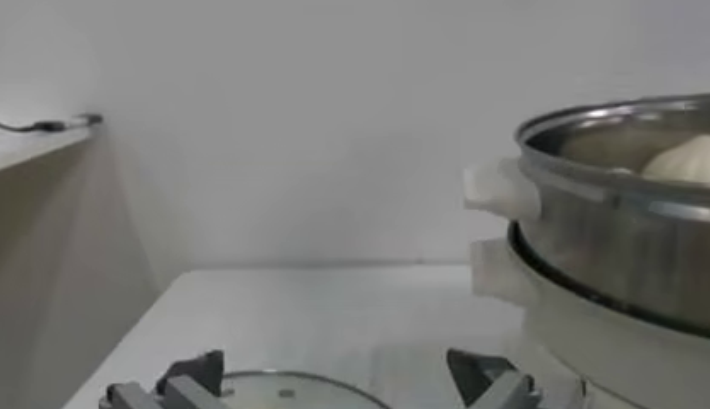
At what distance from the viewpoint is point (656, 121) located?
1.551 feet

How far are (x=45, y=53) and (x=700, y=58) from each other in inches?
30.66

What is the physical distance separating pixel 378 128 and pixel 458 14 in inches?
6.11

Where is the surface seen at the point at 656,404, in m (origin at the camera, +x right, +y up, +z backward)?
(0.156, -0.104, -0.298)

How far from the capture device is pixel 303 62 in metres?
0.678

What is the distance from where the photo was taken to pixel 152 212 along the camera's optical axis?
75.0 cm

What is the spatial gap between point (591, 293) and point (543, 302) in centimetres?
4.2

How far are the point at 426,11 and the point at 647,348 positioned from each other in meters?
0.465

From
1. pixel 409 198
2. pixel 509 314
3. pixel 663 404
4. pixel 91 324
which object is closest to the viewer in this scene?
pixel 663 404

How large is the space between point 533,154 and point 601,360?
4.79 inches

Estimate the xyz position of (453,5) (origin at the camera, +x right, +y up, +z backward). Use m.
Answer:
(0.108, 0.220, -0.644)

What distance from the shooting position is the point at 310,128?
2.297 ft

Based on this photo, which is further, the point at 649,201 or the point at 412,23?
the point at 412,23

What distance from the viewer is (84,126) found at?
2.302 feet

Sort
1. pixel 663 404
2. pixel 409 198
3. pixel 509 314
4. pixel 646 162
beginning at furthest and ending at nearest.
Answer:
pixel 409 198, pixel 509 314, pixel 646 162, pixel 663 404

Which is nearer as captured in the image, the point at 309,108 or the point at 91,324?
the point at 309,108

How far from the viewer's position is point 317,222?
0.734 meters

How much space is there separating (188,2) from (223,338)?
0.400 m

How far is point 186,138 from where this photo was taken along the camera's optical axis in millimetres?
718

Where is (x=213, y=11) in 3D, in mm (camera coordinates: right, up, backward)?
(-171, 232, -670)

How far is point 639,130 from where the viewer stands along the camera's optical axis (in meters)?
0.471

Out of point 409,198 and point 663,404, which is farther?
point 409,198

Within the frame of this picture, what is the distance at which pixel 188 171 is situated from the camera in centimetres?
73.1
